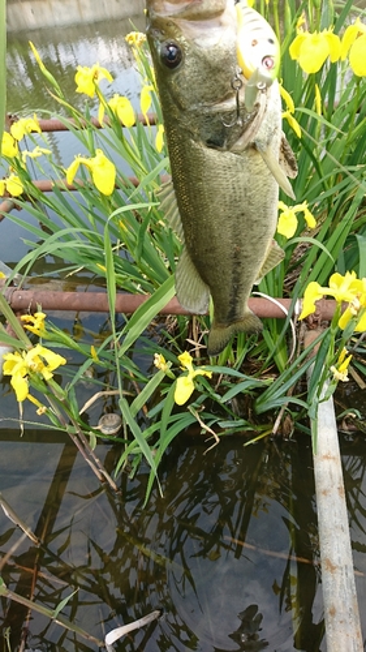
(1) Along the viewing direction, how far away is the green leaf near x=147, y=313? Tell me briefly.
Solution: Depth: 782 millimeters.
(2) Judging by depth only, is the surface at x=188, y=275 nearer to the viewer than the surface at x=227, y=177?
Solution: No.
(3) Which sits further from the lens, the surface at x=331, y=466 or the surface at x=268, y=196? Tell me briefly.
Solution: That's the surface at x=331, y=466.
